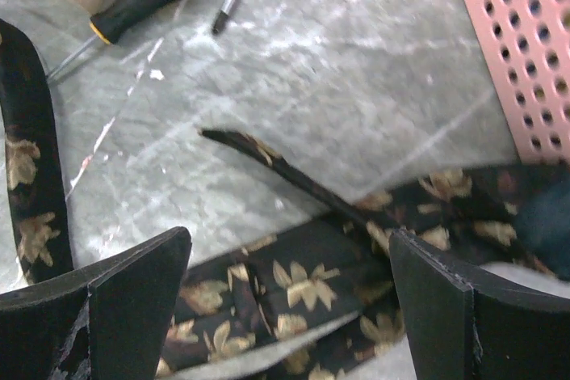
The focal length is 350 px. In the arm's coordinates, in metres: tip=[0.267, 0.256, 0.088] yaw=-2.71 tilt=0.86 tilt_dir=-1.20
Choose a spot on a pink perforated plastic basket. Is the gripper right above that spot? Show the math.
Pink perforated plastic basket: at (539, 38)
Spot straight below the gripper: (286, 220)
Error right in the image ≈ 0.136 m
Error up in the image ≈ 0.101 m
Image right, in the arm's axes = (cos(yaw), sin(yaw)) = (cos(-2.71), sin(-2.71)) = (-0.908, -0.418)
Image up, in the arm's axes = (-sin(yaw), cos(yaw)) = (0.418, -0.908)
Move = error right × image right + error up × image up = 0.136 × (-0.908, -0.418) + 0.101 × (0.418, -0.908) = (-0.081, -0.149) m
Goal = tip + move = (0.267, 0.256) + (-0.081, -0.149) = (0.186, 0.107) m
Length of the move = √((-0.081)² + (-0.149)²) = 0.170 m
Lined up (within 0.02 m)? 0.170 ≥ 0.02, so no
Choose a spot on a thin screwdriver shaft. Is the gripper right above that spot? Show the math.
Thin screwdriver shaft: at (93, 40)
Spot straight below the gripper: (286, 220)
Error right in the image ≈ -0.118 m
Error up in the image ≈ 0.112 m
Image right, in the arm's axes = (cos(yaw), sin(yaw)) = (cos(-2.71), sin(-2.71)) = (-0.908, -0.418)
Image up, in the arm's axes = (-sin(yaw), cos(yaw)) = (0.418, -0.908)
Move = error right × image right + error up × image up = -0.118 × (-0.908, -0.418) + 0.112 × (0.418, -0.908) = (0.154, -0.052) m
Goal = tip + move = (0.267, 0.256) + (0.154, -0.052) = (0.421, 0.204) m
Length of the move = √(0.154² + (-0.052)²) = 0.163 m
Lined up (within 0.02 m)? 0.163 ≥ 0.02, so no
